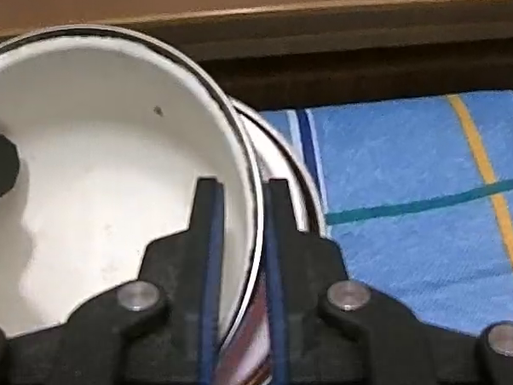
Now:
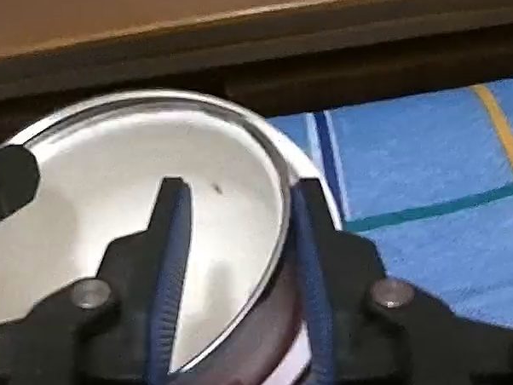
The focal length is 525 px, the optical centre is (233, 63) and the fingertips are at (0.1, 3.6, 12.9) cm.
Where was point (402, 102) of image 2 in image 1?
[384, 106]
